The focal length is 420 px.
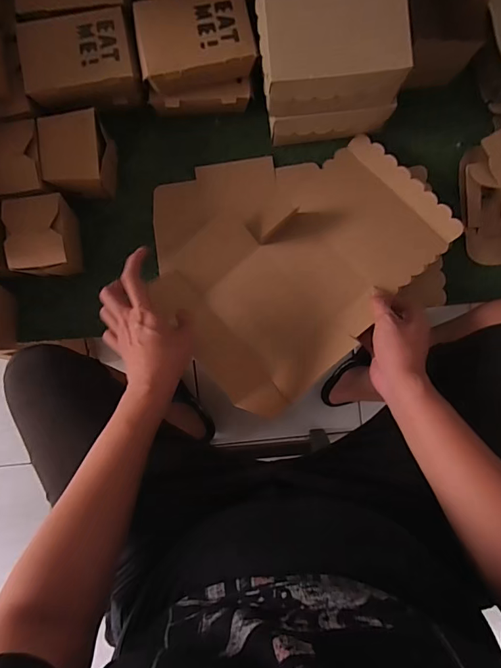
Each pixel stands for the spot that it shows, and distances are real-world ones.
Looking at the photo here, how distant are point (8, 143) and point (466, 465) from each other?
692mm

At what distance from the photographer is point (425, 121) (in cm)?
68.3

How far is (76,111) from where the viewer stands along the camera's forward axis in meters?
0.588

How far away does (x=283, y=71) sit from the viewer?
0.526 m

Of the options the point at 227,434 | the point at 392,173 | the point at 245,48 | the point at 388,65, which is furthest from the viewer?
the point at 227,434

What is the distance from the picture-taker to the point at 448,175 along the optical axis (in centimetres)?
69.0

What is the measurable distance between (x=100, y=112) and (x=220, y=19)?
20.3 centimetres

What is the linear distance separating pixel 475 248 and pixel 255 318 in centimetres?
35.5

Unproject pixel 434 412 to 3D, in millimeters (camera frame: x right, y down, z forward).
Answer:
(195, 84, 449)

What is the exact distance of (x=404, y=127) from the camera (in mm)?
695

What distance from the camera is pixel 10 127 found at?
59.7 cm

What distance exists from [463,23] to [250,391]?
0.580 m

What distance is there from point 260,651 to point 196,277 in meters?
0.476

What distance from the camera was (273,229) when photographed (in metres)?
0.653

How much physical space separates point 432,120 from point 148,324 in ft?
1.772

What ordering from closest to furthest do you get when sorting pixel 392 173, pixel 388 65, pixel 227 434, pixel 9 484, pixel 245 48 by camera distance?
pixel 388 65
pixel 245 48
pixel 392 173
pixel 227 434
pixel 9 484

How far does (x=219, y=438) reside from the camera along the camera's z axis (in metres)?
1.042

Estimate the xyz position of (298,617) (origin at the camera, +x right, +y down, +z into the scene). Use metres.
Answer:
(0.035, 0.206, 0.293)

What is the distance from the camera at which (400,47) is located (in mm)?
524

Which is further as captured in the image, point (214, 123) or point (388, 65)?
point (214, 123)

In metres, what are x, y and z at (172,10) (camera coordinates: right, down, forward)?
(-0.102, -0.416, 0.571)

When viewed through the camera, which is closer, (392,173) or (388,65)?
(388,65)

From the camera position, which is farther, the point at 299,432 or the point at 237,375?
the point at 299,432
